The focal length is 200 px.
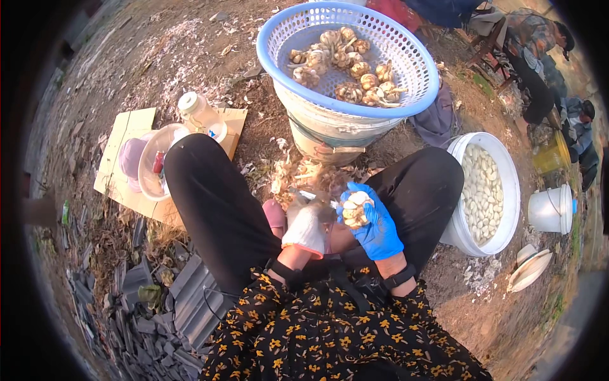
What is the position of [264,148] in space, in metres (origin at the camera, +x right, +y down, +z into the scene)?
(-0.206, -0.159, 0.683)

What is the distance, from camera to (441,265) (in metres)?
0.672

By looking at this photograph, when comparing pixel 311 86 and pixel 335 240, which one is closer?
pixel 311 86

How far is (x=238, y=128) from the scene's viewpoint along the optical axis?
0.665 metres

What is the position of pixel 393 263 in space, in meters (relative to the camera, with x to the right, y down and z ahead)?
(0.132, 0.129, 0.319)

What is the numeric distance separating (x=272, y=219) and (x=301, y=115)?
1.224 feet

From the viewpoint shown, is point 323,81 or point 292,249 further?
point 323,81

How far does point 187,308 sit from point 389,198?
725 mm

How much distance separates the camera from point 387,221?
1.008 feet

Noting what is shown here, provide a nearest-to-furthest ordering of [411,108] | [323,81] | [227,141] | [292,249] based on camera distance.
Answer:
[411,108] < [292,249] < [323,81] < [227,141]

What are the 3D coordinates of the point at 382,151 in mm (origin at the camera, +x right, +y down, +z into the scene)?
(236, -158, 710)

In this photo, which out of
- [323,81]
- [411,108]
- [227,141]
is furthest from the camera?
[227,141]

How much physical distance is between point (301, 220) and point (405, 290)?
0.240 metres

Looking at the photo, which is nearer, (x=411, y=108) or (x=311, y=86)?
(x=411, y=108)

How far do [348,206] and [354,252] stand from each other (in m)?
0.113

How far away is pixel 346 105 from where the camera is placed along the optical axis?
246 mm

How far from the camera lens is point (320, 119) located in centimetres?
33.0

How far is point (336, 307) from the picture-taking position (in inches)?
11.06

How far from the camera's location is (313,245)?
13.31 inches

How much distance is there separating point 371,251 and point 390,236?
5.0 centimetres

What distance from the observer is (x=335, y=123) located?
0.330m

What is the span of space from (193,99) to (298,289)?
1.808ft

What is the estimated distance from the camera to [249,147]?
682 mm
